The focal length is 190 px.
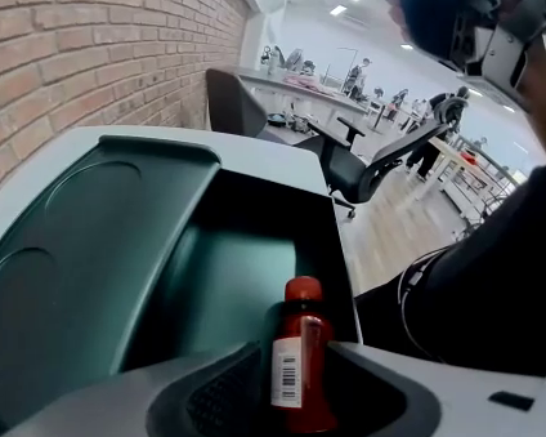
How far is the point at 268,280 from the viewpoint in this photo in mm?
186

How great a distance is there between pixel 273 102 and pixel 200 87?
2231 mm

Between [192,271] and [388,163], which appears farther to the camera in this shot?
[388,163]

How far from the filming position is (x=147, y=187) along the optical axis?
14.4 cm

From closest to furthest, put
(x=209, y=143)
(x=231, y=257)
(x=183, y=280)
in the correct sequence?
1. (x=183, y=280)
2. (x=231, y=257)
3. (x=209, y=143)

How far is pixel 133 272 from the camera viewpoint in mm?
96

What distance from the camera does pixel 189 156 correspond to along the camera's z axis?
0.581ft

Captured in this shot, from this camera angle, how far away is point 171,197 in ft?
0.463

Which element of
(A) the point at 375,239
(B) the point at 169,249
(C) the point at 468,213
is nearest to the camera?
(B) the point at 169,249

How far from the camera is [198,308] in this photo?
153 millimetres

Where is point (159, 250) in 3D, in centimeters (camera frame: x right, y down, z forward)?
(-6.9, 1.8, 10.9)

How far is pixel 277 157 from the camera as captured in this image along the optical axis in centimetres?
37.7

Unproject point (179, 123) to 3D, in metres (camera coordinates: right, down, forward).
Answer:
(-0.534, -0.555, 1.043)

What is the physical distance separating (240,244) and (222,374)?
15.5 centimetres

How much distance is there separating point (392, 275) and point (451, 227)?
1.824 metres

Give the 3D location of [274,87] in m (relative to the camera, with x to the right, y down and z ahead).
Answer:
(0.001, -0.945, 1.297)

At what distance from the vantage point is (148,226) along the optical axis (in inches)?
4.72

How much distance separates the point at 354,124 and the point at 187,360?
1.614 meters

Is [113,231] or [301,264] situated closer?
[113,231]

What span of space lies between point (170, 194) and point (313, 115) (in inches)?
141.83

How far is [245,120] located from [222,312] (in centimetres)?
95.5

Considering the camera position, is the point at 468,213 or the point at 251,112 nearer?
the point at 251,112

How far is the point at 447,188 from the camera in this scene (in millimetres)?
2934
